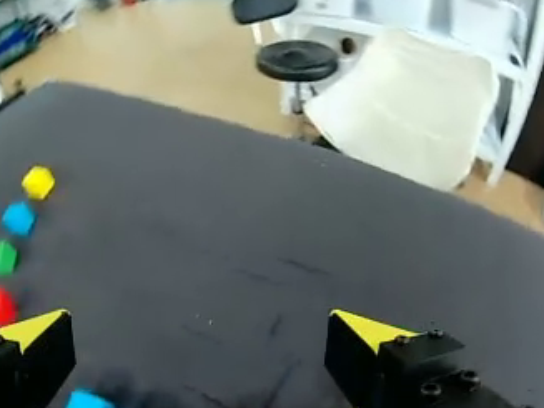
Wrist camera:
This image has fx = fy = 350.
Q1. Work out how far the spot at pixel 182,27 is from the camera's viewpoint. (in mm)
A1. Approximately 2995 mm.

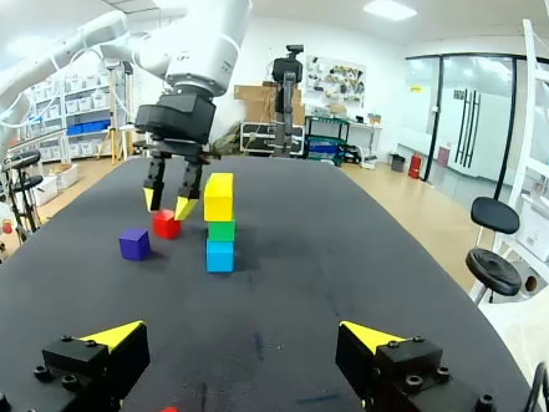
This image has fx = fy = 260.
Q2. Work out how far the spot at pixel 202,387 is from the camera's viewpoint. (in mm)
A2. Approximately 158 mm.

